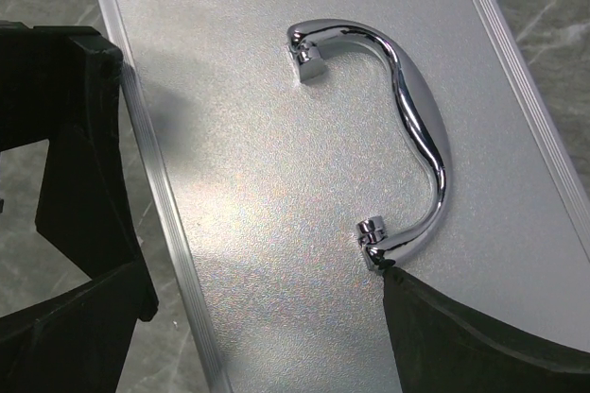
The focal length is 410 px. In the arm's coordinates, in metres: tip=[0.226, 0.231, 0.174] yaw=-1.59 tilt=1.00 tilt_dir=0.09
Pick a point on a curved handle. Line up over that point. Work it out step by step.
Curved handle: pixel (319, 35)
Spot straight below the gripper: (265, 276)
Gap right in the picture ≈ 0.023 m
Gap up in the picture ≈ 0.093 m
Picture right, in the arm's axes = (cos(yaw), sin(yaw)) = (cos(-1.59), sin(-1.59)) = (-0.019, -1.000)
Picture up, in the arm's axes = (-sin(yaw), cos(yaw)) = (1.000, -0.019)
Move = gap right × picture right + gap up × picture up = 0.023 × (-0.019, -1.000) + 0.093 × (1.000, -0.019) = (0.093, -0.025) m
Target = tip + move = (0.226, 0.231) + (0.093, -0.025) = (0.319, 0.206) m
Length of the move = √(0.093² + (-0.025)²) = 0.096 m
Lined up before the move (within 0.02 m)? 0.096 ≥ 0.02, so no
